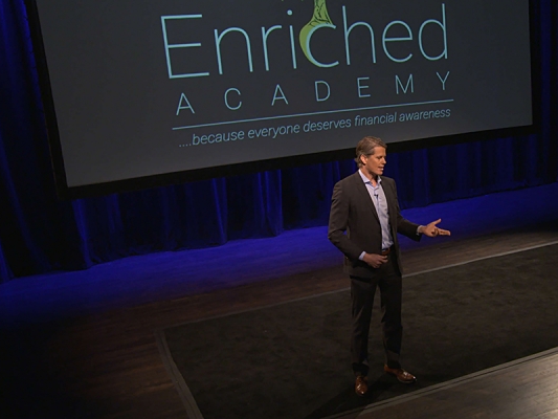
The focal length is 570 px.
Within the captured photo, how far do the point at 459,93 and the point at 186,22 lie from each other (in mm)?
2752

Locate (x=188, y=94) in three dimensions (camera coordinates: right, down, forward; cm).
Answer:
(-72, -92, 459)

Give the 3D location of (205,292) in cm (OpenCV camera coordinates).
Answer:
(-60, 68, 470)

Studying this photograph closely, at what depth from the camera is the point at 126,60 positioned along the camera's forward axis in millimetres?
4378

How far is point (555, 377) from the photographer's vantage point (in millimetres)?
2987

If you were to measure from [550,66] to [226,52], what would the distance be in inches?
196

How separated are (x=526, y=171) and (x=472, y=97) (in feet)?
8.76

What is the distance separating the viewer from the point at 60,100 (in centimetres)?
422

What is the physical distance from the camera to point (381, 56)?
206 inches

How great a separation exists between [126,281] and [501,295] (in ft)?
10.4

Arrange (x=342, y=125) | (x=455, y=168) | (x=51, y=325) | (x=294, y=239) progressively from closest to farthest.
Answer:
(x=51, y=325) → (x=342, y=125) → (x=294, y=239) → (x=455, y=168)

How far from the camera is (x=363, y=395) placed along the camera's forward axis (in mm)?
2924

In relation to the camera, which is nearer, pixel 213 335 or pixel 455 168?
pixel 213 335

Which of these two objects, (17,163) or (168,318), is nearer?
(168,318)

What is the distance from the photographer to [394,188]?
9.58 ft

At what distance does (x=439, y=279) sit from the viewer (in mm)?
4505

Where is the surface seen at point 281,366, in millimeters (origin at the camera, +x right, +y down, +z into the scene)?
(12, 907, 3324)

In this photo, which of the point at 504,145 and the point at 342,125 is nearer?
the point at 342,125

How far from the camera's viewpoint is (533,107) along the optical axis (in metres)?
6.10

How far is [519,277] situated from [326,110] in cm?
209

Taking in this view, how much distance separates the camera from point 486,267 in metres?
4.68

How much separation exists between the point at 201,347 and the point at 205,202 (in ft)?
8.94

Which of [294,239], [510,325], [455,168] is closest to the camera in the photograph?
[510,325]
